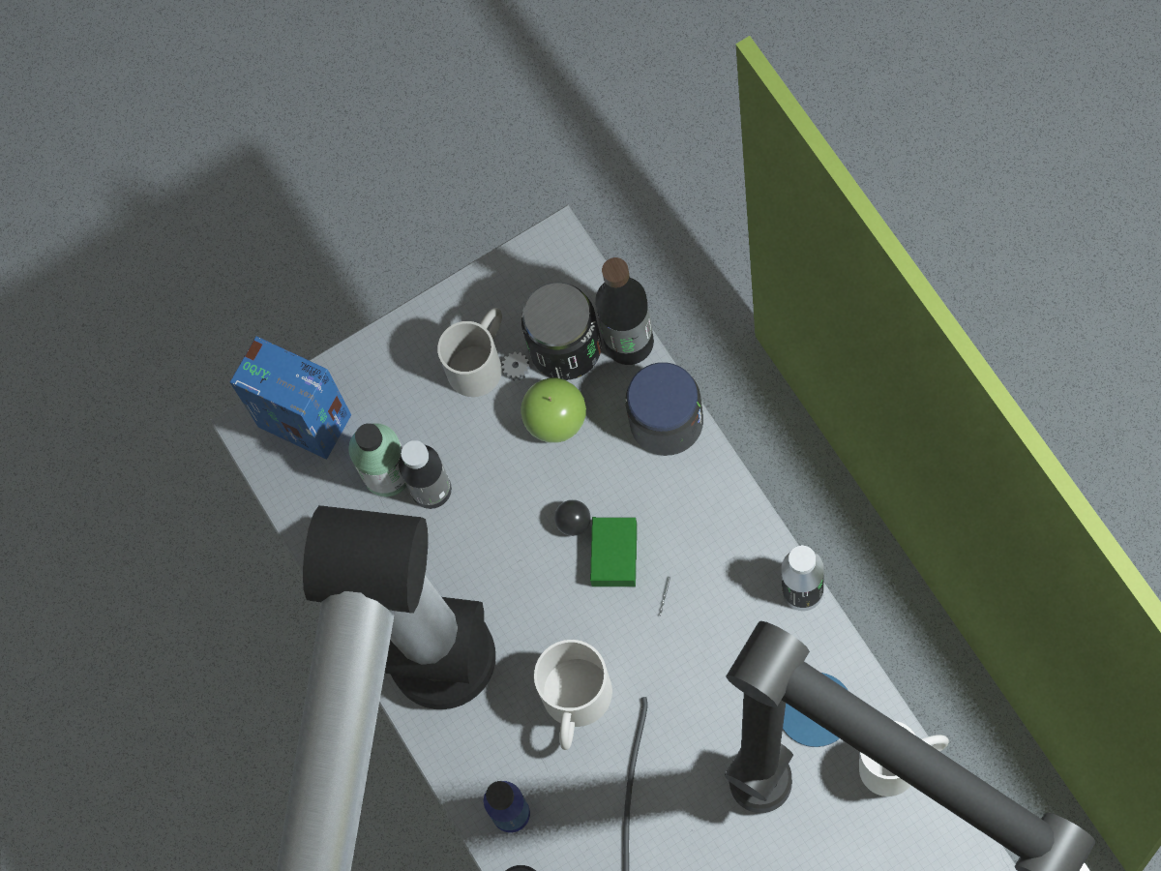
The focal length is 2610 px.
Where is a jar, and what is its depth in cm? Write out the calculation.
Position in the image: (664, 408)
Opposite edges: (655, 363), (673, 454)
Size in pixels = sqrt((673 - 655)^2 + (454 - 363)^2) = 93 px
Real size: about 11.5 cm
Depth = focal length * real size / size in pixels = 2610 * 11.5 / 93 = 322.7 cm
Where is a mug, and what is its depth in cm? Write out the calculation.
Position in the image: (471, 355)
Opposite edges: (469, 321), (469, 396)
Size in pixels = 396 - 321 = 75 px
Real size: about 9.0 cm
Depth = focal length * real size / size in pixels = 2610 * 9.0 / 75 = 313.2 cm
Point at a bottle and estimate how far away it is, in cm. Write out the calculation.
Position in the image: (623, 315)
Opposite edges: (598, 316), (647, 306)
Size in pixels = sqrt((647 - 598)^2 + (316 - 306)^2) = 50 px
Real size: about 5.8 cm
Depth = focal length * real size / size in pixels = 2610 * 5.8 / 50 = 302.8 cm
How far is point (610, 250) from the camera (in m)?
4.139
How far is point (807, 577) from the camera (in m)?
2.934
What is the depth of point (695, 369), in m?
4.063
